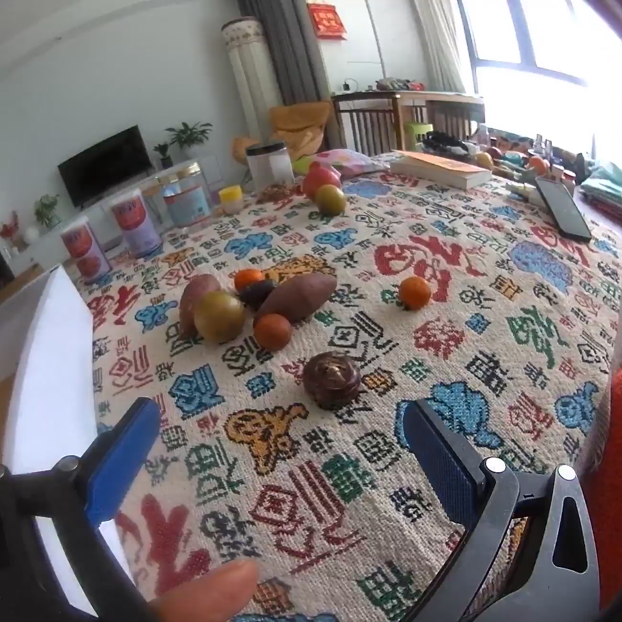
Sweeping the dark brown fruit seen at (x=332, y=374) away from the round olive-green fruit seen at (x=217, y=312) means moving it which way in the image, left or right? right
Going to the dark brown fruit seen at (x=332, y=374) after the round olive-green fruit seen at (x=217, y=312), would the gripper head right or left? right
